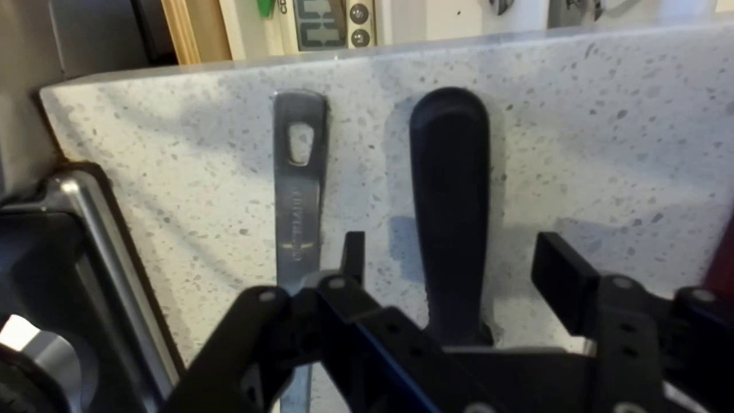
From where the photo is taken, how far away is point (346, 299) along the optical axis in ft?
0.372

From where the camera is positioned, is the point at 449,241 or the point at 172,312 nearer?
the point at 449,241

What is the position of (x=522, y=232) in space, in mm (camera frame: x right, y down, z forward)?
(67, 11, 184)

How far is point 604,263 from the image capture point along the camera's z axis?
0.190m

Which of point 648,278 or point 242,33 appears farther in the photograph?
point 242,33

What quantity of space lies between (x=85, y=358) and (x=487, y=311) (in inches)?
7.06

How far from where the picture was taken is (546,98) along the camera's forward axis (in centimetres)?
15.9

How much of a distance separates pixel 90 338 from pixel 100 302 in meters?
0.015

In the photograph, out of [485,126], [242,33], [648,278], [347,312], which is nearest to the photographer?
[347,312]

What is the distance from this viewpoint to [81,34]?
7.44 inches

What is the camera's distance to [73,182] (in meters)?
0.165

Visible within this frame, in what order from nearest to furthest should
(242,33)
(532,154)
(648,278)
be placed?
(532,154) < (648,278) < (242,33)

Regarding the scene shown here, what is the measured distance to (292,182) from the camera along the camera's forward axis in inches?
6.81

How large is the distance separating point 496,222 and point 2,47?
0.653 feet

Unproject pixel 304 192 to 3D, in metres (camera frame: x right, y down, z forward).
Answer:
(-0.027, -0.007, 0.175)

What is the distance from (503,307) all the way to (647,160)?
8.9cm

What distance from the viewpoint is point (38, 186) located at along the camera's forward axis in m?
0.164

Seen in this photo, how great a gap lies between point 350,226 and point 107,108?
0.106 meters

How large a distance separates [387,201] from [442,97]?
51mm

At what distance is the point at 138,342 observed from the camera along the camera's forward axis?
0.197 m

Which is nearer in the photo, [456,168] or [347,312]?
[347,312]

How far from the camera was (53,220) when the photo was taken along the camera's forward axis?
6.41 inches

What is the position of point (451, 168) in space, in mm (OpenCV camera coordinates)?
(30, -14, 152)
